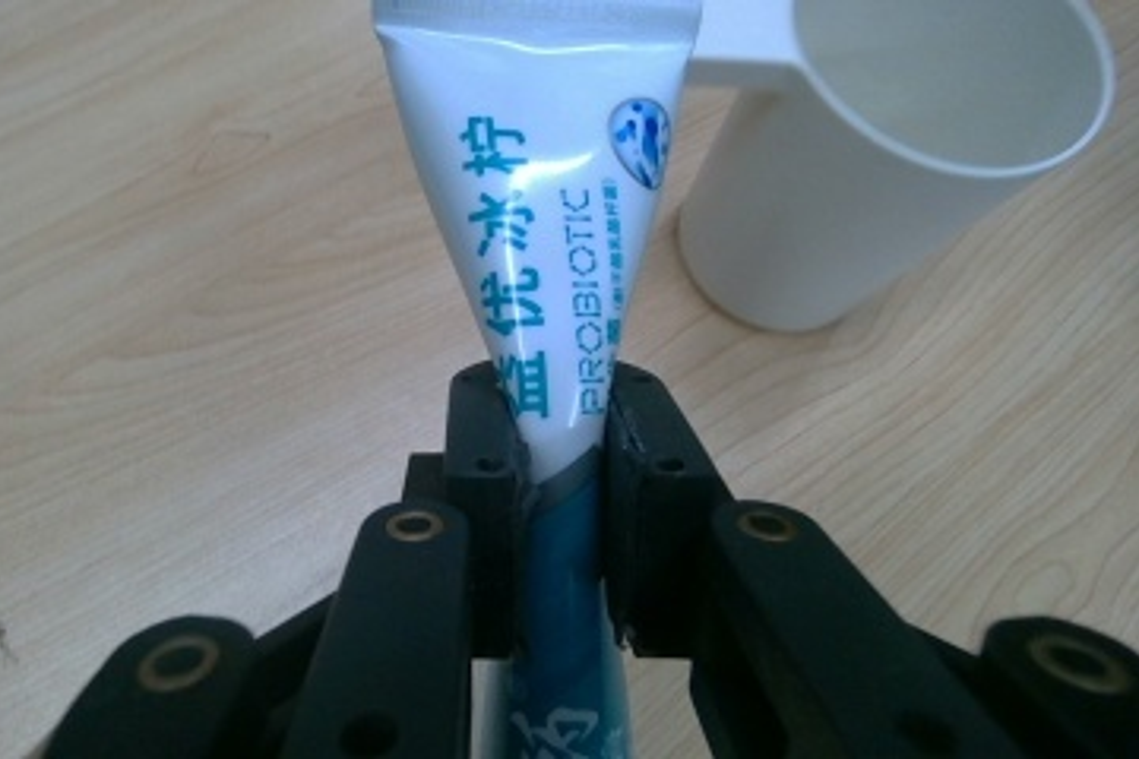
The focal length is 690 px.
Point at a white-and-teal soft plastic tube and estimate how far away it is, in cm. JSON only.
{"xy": [529, 203], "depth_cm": 8.6}
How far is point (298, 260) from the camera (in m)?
0.244
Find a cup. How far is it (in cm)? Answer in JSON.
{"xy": [903, 150], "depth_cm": 14.9}
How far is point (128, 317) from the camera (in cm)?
23.6
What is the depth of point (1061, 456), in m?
0.229
